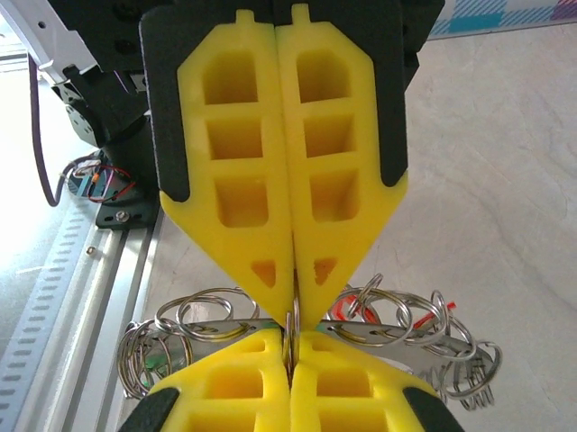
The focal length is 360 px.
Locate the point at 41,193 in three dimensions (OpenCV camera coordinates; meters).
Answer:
(-0.315, -0.030, 0.456)

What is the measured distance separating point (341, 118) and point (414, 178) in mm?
352

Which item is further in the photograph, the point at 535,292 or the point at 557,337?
the point at 535,292

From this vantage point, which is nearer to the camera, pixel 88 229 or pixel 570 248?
pixel 570 248

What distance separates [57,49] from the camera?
1.016 ft

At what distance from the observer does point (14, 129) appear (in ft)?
1.811

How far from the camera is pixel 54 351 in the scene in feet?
1.069

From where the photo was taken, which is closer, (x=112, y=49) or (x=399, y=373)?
(x=399, y=373)

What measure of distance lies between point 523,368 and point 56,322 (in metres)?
0.415

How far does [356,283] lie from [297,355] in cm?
26.5

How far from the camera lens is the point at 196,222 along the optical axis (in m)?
0.072

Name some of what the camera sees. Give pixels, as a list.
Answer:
- red tag (344, 307)

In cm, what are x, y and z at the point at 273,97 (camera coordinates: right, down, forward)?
(-0.2, -2.4, 7.2)

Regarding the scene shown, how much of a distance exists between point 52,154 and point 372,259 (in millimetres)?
464

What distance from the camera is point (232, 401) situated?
2.37 inches

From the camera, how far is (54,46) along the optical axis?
30.8cm

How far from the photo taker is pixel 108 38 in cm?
9.1

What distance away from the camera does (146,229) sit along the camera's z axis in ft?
1.312
